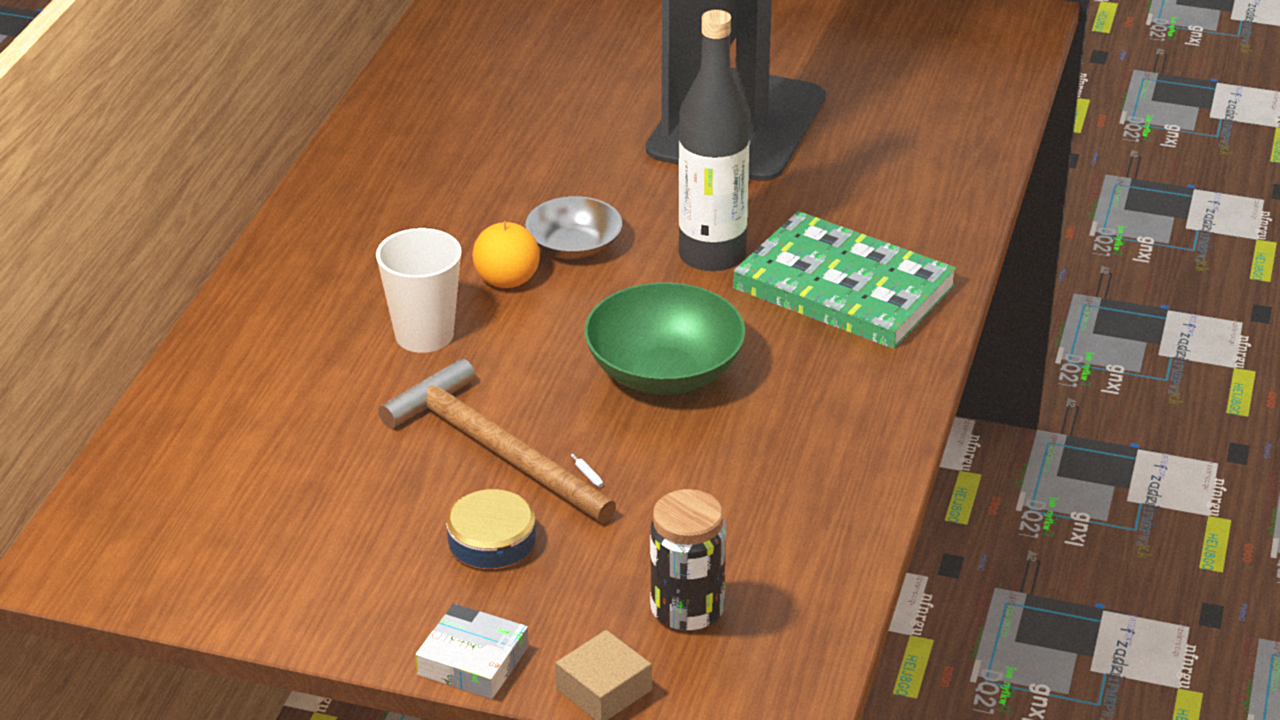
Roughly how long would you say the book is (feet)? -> Approximately 0.7 ft.
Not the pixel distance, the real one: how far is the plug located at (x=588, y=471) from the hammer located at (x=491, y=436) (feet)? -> Approximately 0.3 ft.
